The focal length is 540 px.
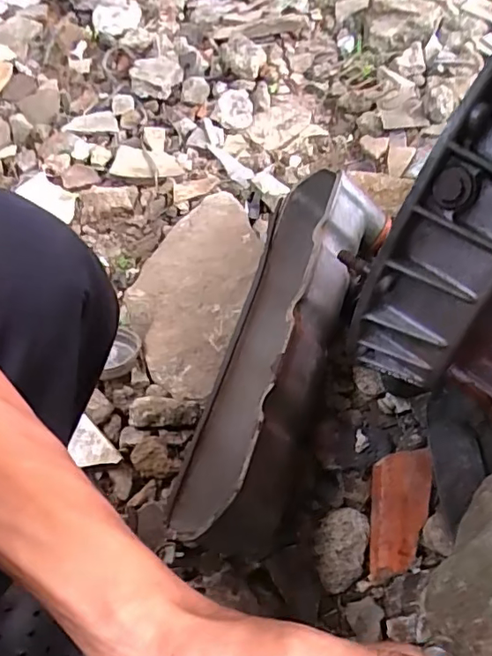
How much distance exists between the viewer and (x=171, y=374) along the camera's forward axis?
69.0cm

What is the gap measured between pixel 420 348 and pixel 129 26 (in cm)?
96.4

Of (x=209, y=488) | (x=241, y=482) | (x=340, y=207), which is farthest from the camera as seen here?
(x=340, y=207)

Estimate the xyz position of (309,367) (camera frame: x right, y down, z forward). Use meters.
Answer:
(0.066, 0.042, 0.564)

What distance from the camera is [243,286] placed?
73.8cm

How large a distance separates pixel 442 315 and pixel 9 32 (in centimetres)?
108.5

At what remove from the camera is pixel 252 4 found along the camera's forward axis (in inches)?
41.30

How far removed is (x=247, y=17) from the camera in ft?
3.425

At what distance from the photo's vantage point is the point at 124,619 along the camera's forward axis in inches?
8.17

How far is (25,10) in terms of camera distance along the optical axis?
111.5cm

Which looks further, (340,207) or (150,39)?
(150,39)

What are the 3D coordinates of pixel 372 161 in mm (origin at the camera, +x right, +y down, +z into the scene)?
(196, -253, 851)

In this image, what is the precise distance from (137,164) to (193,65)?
0.749ft

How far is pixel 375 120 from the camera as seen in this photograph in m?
0.859

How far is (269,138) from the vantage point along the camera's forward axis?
3.007ft

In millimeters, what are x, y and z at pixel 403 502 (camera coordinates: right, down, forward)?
(162, 179, 538)

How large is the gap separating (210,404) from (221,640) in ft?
1.378

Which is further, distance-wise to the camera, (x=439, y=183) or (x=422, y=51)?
(x=422, y=51)

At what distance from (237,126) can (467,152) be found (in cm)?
71.2

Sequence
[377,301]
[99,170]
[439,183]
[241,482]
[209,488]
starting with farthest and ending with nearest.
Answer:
1. [99,170]
2. [209,488]
3. [241,482]
4. [377,301]
5. [439,183]

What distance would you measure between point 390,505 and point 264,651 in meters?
0.390

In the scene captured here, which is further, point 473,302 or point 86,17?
point 86,17

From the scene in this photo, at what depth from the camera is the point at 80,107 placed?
98.0cm
